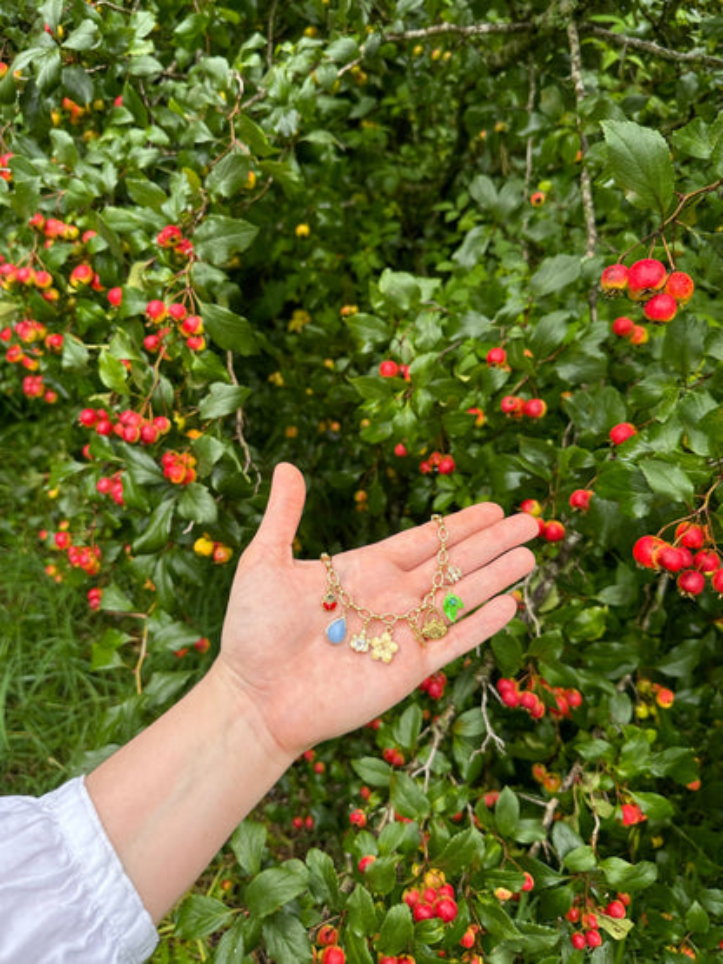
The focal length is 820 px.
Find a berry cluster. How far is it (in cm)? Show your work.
Position in the image: (647, 292)
Edges: (605, 292), (694, 289)
Span in pixels = √((694 − 605)² + (292 − 289)²) = 89 px
Actual span ≈ 5.0 cm
Depth = focal length × actual span ÷ span in pixels = 820 × 5.0 ÷ 89 = 46.1 cm
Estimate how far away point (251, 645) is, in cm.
55.2
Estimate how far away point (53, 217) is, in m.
0.692
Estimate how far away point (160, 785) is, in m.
0.510
